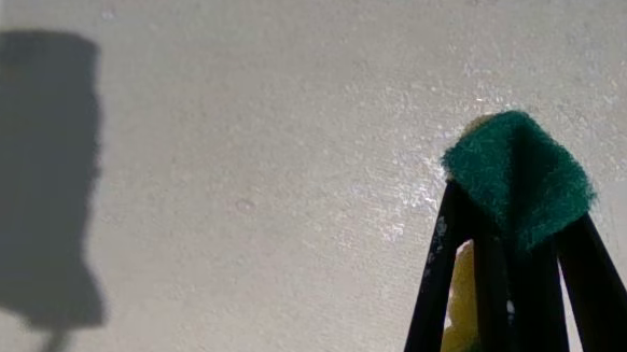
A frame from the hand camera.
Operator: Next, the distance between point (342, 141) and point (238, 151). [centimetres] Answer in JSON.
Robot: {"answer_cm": 4.2}
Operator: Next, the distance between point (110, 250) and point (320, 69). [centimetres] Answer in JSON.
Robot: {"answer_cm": 10.7}
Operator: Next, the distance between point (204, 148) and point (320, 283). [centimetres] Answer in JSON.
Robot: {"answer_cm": 7.3}
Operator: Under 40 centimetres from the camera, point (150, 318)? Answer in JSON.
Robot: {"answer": true}
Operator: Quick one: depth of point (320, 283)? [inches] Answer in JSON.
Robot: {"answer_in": 11.9}
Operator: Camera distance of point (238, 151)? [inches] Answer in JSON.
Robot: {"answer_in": 11.4}
